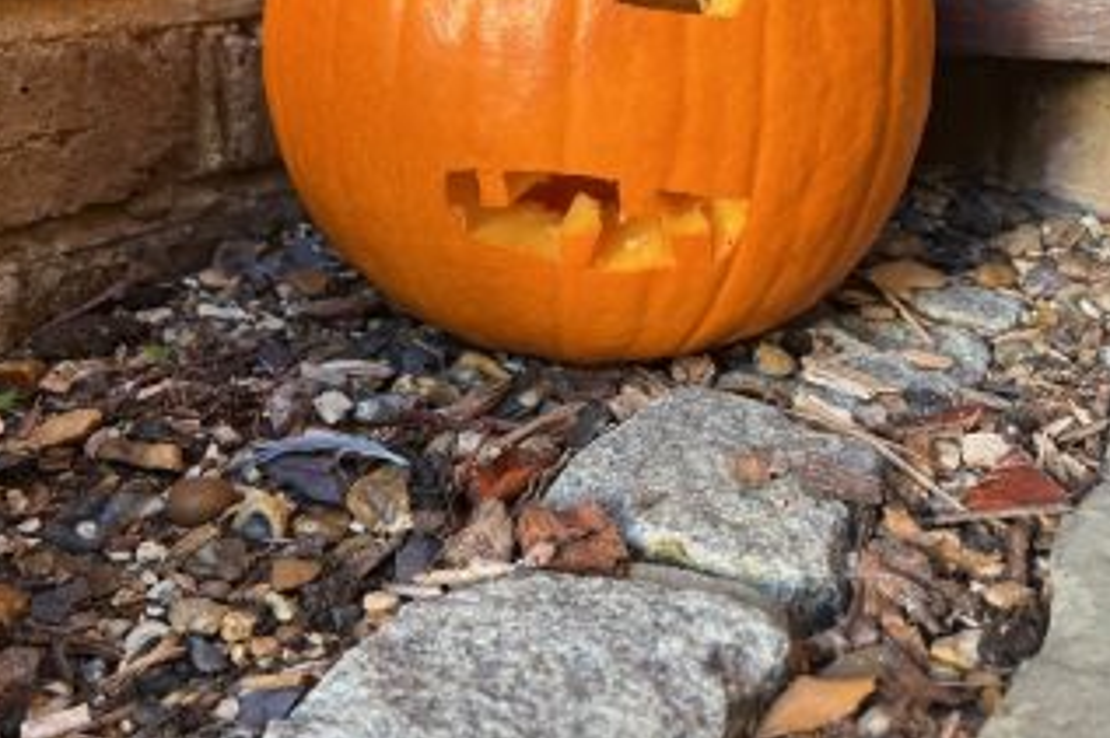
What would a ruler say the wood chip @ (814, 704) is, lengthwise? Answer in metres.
approx. 0.041 m
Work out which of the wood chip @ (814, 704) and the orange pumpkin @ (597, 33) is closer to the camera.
the wood chip
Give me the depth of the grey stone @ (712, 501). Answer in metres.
approx. 0.663 m
